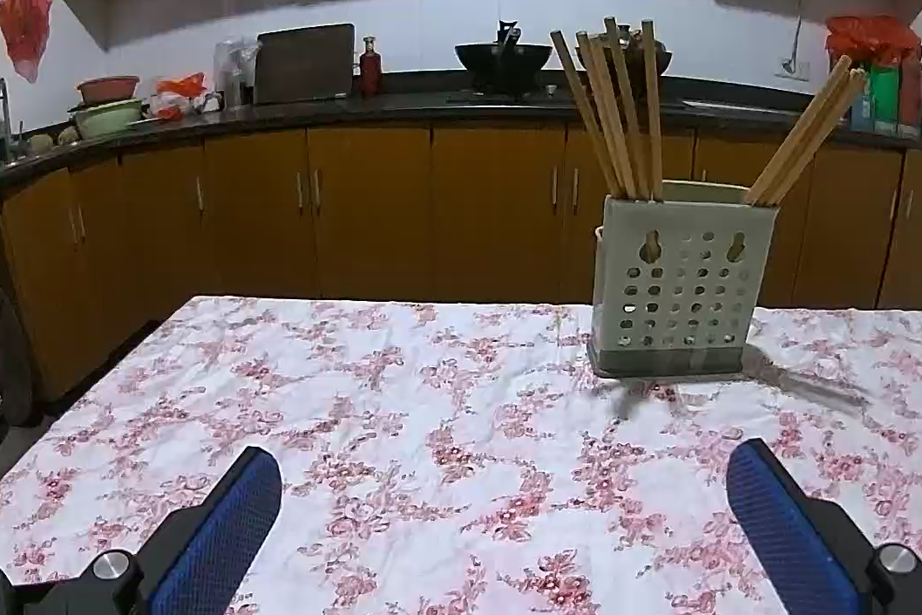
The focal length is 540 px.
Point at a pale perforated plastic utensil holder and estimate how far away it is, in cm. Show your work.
Location: (673, 315)
Endpoints: (675, 376), (690, 181)
Apparent span = sqrt((690 - 675)^2 + (376 - 181)^2) = 196 px
Physical span: about 16.1 cm
Depth = focal length * physical span / apparent span = 540 * 16.1 / 196 = 44.4 cm
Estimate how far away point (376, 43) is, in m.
1.91
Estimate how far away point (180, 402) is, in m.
0.36
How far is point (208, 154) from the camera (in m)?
1.52
